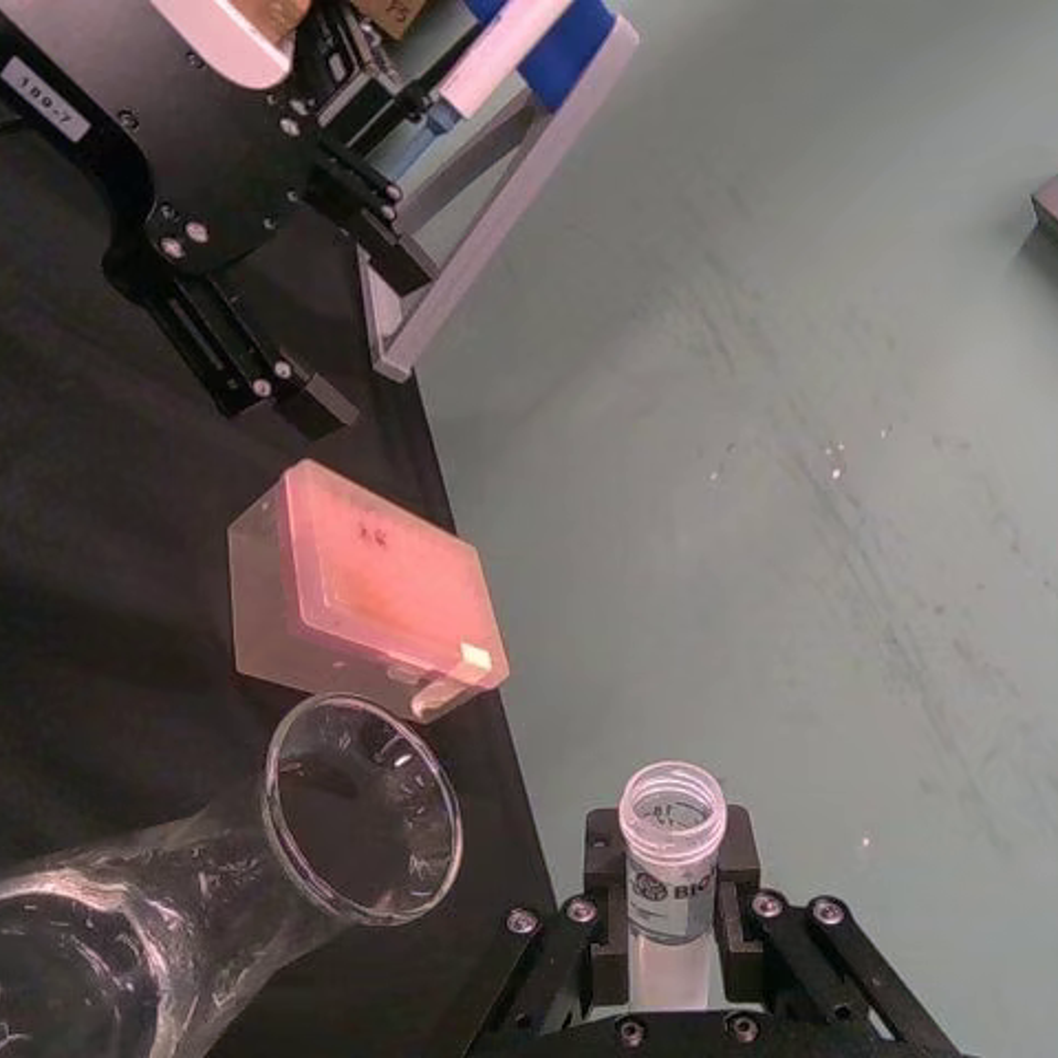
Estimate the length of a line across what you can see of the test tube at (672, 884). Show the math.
Actual size ≈ 1.4 cm
Opposite edges: (629, 884), (715, 884)
Size in pixels = 715 − 629 = 86 px
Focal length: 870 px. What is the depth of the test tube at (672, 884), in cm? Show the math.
Depth = focal length × actual size / size in pixels = 870 × 1.4 / 86 = 14.2 cm
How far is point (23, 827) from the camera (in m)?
0.25
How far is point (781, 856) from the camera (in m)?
0.74
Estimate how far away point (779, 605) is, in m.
0.81
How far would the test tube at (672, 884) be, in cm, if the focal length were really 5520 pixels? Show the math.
Depth = focal length × actual size / size in pixels = 5520 × 1.4 / 86 = 89.9 cm
